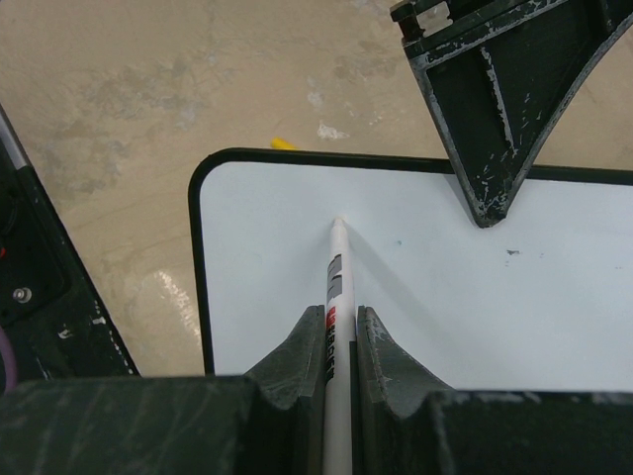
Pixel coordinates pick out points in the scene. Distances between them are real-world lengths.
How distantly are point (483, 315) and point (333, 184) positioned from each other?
0.299 feet

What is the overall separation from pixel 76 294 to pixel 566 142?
0.451 m

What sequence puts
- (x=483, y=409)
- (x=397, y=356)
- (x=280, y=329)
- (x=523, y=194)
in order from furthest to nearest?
(x=280, y=329)
(x=523, y=194)
(x=397, y=356)
(x=483, y=409)

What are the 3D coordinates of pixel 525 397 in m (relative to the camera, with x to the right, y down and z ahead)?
(0.016, 0.013, 0.032)

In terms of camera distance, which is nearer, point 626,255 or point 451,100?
point 451,100

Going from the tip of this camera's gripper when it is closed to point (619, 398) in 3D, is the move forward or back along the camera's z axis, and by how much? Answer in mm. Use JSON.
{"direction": "back", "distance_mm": 115}

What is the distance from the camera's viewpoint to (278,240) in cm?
19.2

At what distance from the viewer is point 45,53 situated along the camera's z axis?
45.5 centimetres

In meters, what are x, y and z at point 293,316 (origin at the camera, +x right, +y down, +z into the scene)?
(-0.011, 0.037, 0.202)

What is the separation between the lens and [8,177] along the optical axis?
0.415 metres

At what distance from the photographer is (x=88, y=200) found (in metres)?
0.410

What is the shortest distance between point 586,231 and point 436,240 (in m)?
0.065

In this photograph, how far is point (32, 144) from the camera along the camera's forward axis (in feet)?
1.416

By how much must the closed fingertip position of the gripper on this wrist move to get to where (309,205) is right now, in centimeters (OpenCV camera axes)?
(-1.2, -4.2, 3.9)

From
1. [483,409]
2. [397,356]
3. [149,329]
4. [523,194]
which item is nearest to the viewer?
[483,409]

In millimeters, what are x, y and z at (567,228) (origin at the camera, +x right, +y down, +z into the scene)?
(109, -4, 179)

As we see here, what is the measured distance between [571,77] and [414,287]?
102mm

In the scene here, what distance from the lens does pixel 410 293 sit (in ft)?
0.633

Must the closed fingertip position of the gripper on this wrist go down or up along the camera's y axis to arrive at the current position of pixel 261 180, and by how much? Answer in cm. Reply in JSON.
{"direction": "up", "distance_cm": 5.3}

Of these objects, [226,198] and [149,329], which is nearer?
[226,198]

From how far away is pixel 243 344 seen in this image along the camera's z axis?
211mm

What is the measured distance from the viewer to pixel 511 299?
19.0 cm

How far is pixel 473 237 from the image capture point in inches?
7.26

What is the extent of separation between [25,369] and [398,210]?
1.178ft

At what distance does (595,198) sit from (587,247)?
0.022 meters

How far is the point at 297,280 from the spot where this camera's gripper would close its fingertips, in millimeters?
53
